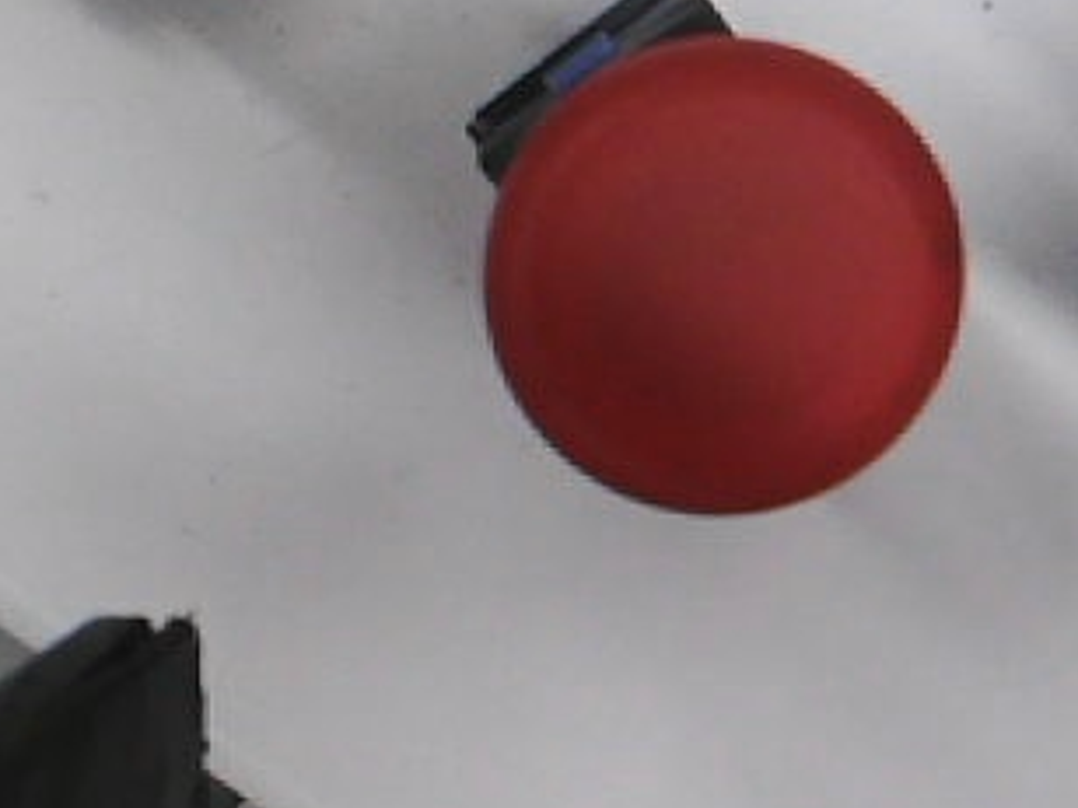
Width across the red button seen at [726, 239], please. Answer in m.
0.037 metres
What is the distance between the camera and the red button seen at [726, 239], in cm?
13.3 centimetres
